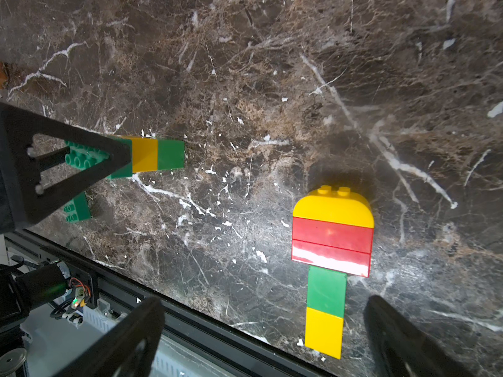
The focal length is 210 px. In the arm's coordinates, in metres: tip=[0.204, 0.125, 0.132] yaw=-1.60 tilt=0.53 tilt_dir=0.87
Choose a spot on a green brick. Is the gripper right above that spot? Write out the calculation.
Green brick: pixel (326, 283)
Spot straight below the gripper: (311, 236)
Error right in the picture ≈ 0.014 m
Error up in the picture ≈ -0.038 m
Picture right, in the arm's axes = (cos(yaw), sin(yaw)) = (cos(-1.60), sin(-1.60)) = (-0.029, -1.000)
Picture up, in the arm's axes = (-sin(yaw), cos(yaw)) = (1.000, -0.029)
Move = error right × picture right + error up × picture up = 0.014 × (-0.029, -1.000) + (-0.038) × (1.000, -0.029) = (-0.038, -0.013) m
Target = tip + move = (0.204, 0.125) + (-0.038, -0.013) = (0.166, 0.112) m
Distance to move = √((-0.038)² + (-0.013)²) = 0.040 m
Lined up (within 0.02 m)? 0.040 ≥ 0.02, so no
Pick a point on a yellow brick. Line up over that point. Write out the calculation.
Yellow brick: pixel (324, 325)
Spot straight below the gripper: (311, 236)
Error right in the picture ≈ 0.014 m
Error up in the picture ≈ -0.076 m
Picture right, in the arm's axes = (cos(yaw), sin(yaw)) = (cos(-1.60), sin(-1.60)) = (-0.029, -1.000)
Picture up, in the arm's axes = (-sin(yaw), cos(yaw)) = (1.000, -0.029)
Move = error right × picture right + error up × picture up = 0.014 × (-0.029, -1.000) + (-0.076) × (1.000, -0.029) = (-0.076, -0.012) m
Target = tip + move = (0.204, 0.125) + (-0.076, -0.012) = (0.128, 0.113) m
Distance to move = √((-0.076)² + (-0.012)²) = 0.077 m
Lined up already (within 0.02 m)? 0.077 ≥ 0.02, so no
